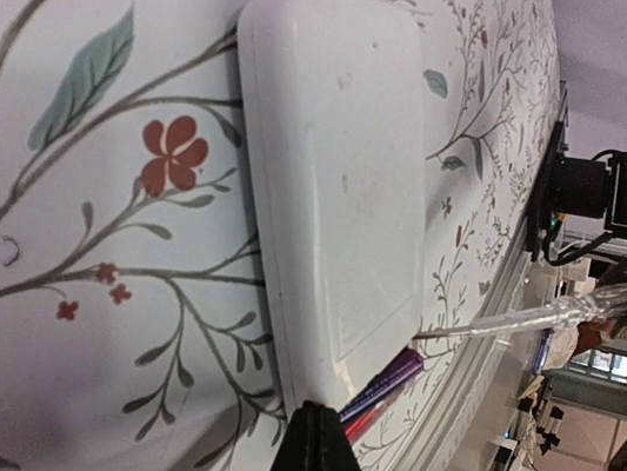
Input: How far back from the lens is the point at [207, 432]?
[A] 157 mm [B] 88 mm
Output: B
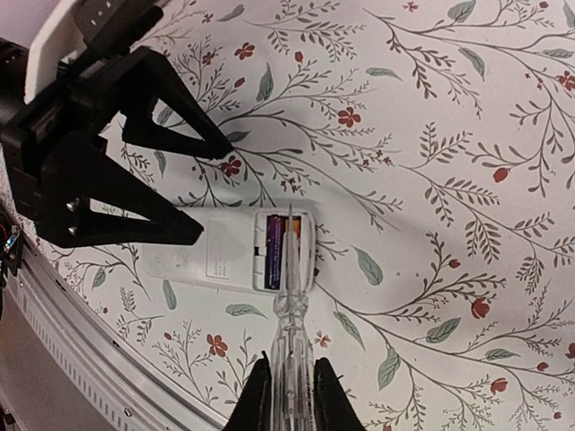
Input: How far back from the lens is the point at [181, 167]?
[A] 349 mm [B] 152 mm [C] 230 mm
Output: C
